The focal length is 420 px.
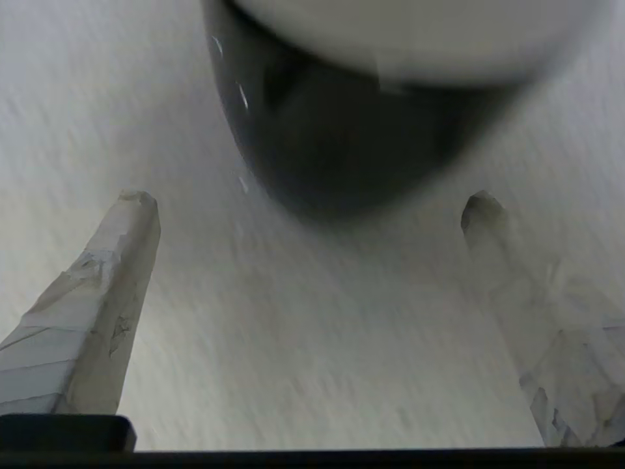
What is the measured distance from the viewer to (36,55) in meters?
0.149

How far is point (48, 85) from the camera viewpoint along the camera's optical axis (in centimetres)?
15.0

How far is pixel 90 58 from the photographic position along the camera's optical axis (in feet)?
0.500

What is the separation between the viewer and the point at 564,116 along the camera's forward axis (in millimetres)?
182

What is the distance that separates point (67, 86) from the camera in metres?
0.151

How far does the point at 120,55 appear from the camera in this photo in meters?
0.155

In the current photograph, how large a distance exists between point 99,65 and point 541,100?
0.177m

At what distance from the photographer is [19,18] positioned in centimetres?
15.1

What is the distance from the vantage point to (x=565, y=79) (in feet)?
0.603

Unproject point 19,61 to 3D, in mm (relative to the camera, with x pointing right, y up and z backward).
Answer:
(-110, 65, -149)

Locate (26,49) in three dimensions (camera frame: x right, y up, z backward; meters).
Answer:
(-0.108, 0.070, -0.149)
